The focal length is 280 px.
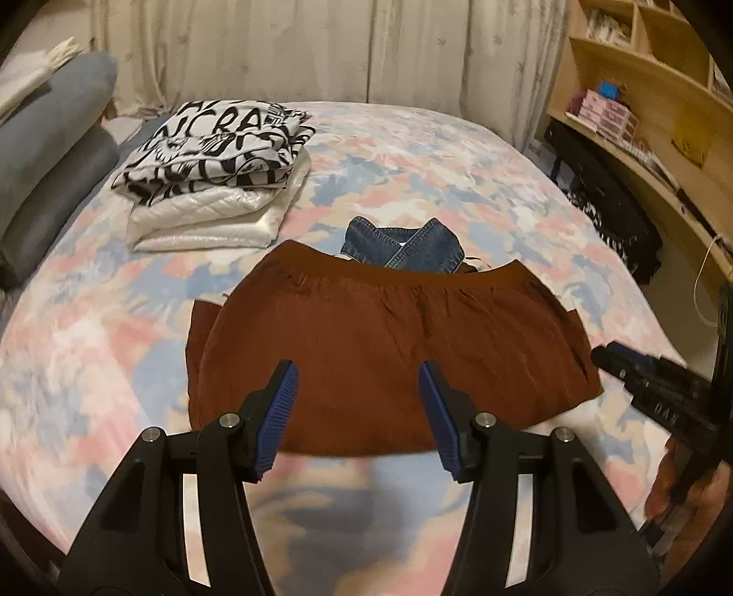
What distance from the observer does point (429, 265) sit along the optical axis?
1.377 feet

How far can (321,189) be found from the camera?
54.7 centimetres

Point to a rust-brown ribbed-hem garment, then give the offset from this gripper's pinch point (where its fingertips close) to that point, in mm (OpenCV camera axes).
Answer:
(390, 349), offset (31, 28, 173)

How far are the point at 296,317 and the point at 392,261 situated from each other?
0.560 ft

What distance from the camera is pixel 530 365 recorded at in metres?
0.311

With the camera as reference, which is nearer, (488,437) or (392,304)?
(488,437)

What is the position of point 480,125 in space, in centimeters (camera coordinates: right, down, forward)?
(66.4, -92.5, 129.0)

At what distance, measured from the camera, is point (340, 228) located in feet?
1.546

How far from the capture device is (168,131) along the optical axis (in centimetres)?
38.7

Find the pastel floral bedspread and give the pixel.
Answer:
(435, 174)

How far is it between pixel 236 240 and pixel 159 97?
140.6 cm

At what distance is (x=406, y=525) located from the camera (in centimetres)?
19.5

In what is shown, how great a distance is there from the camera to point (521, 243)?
53.2 centimetres

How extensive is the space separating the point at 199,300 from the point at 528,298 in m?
0.475

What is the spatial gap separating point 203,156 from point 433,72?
1347 mm

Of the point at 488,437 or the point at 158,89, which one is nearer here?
the point at 488,437

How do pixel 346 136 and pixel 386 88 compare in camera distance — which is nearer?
pixel 346 136

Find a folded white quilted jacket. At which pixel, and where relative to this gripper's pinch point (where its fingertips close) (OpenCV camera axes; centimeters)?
(206,220), offset (-23.6, -14.3, 24.9)

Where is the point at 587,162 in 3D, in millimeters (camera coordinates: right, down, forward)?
(1052, -599, 910)

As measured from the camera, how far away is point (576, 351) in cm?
33.5
